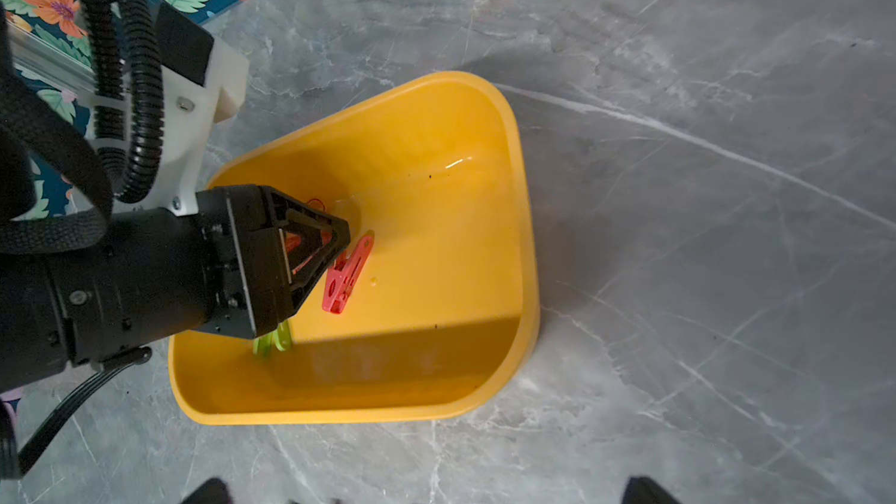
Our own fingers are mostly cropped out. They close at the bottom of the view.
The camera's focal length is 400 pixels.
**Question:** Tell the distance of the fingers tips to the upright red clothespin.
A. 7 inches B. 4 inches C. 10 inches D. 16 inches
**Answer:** A

